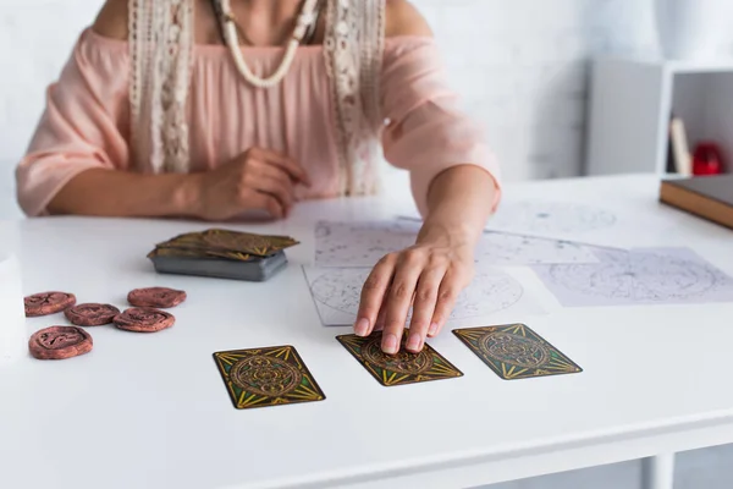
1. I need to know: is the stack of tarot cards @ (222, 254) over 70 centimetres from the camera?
Yes
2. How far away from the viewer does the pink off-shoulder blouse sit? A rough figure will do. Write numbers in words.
One hundred eighty-four centimetres
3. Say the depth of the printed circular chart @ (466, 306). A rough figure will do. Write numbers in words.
One hundred thirty-six centimetres
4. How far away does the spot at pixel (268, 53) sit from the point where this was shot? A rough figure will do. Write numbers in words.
One hundred eighty-one centimetres
